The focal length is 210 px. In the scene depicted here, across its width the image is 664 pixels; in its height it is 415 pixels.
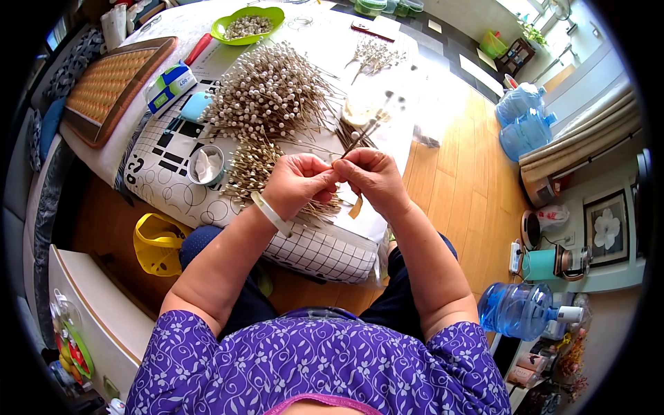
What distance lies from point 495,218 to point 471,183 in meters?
0.258

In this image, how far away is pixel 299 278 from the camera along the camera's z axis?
28.86 inches

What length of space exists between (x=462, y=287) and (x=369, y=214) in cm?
22.6

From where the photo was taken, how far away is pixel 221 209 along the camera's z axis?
1.224 feet

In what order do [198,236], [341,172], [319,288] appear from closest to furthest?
1. [341,172]
2. [198,236]
3. [319,288]

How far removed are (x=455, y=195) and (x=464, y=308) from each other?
80.3 centimetres

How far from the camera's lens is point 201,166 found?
1.198 ft

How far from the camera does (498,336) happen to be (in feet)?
2.317

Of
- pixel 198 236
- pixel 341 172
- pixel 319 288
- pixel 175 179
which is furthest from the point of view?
pixel 319 288

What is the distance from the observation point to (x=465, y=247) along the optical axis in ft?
2.795

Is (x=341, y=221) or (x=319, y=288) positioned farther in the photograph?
(x=319, y=288)

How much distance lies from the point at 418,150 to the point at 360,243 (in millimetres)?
731

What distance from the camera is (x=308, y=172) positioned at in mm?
295

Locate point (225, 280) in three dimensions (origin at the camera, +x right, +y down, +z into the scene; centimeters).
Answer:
(-13.5, 10.0, 24.4)

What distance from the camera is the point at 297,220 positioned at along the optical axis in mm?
387

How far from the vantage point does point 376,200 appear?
0.279 meters

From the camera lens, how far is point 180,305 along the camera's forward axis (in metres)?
0.210

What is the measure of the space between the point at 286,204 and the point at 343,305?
2.102 ft

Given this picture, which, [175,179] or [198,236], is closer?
[198,236]

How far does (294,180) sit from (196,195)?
255 mm

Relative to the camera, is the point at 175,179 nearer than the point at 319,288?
Yes

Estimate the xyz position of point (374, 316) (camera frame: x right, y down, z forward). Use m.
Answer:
(0.097, 0.236, 0.393)

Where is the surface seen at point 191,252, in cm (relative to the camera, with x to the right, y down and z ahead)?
(-22.4, 7.9, 29.1)
